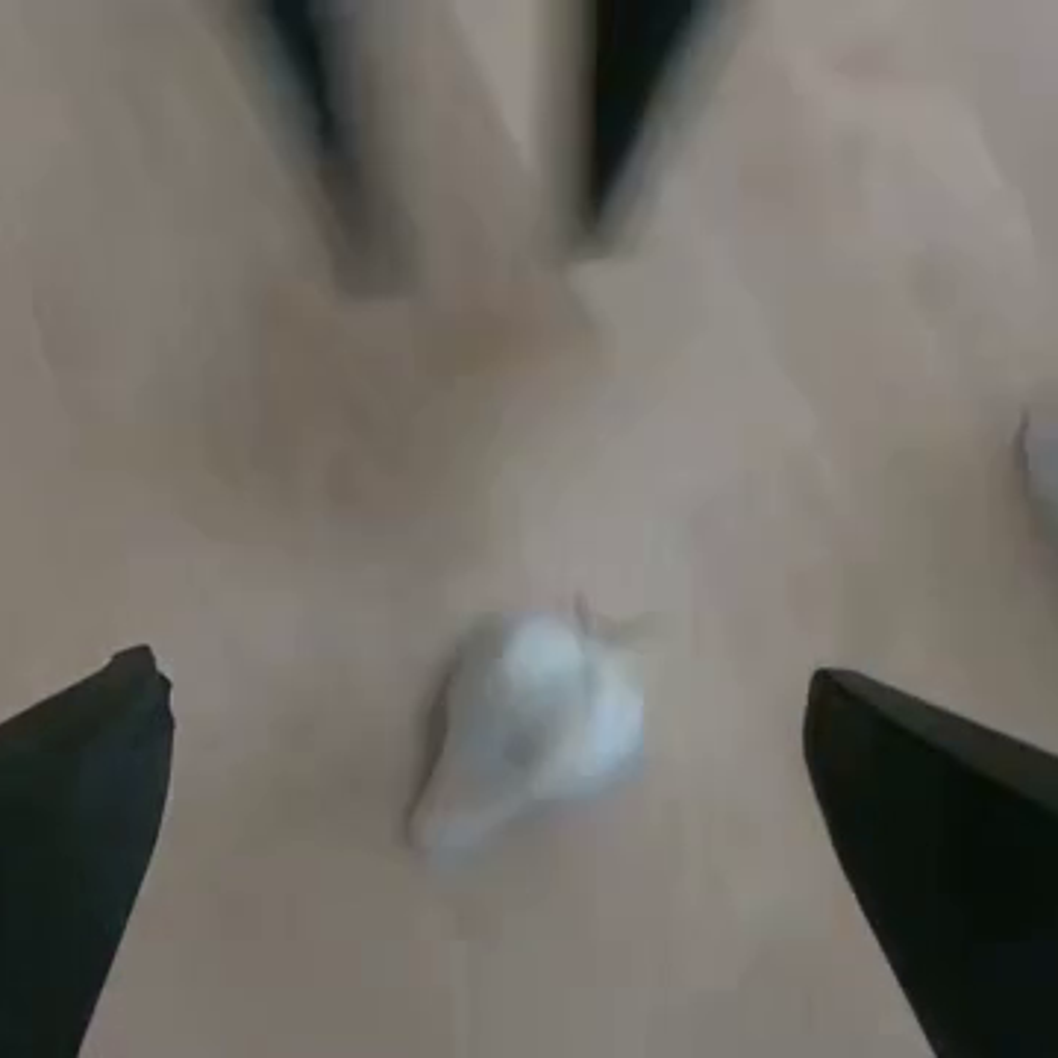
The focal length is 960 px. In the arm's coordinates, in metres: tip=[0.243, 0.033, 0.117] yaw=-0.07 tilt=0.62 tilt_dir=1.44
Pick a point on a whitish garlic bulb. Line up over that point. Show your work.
Whitish garlic bulb: pixel (542, 700)
Spot straight below the gripper: (440, 747)
Gap right in the picture ≈ 0.020 m
Gap up in the picture ≈ 0.008 m
Picture right, in the arm's axes = (cos(yaw), sin(yaw)) = (cos(-0.07), sin(-0.07)) = (0.998, -0.070)
Picture up, in the arm's axes = (-sin(yaw), cos(yaw)) = (0.070, 0.998)
Move = gap right × picture right + gap up × picture up = 0.020 × (0.998, -0.070) + 0.008 × (0.070, 0.998) = (0.021, 0.007) m
Target = tip + move = (0.243, 0.033) + (0.021, 0.007) = (0.264, 0.040) m
Distance to move = √(0.021² + 0.007²) = 0.022 m
Lined up before moving (within 0.02 m)? 0.022 ≥ 0.02, so no
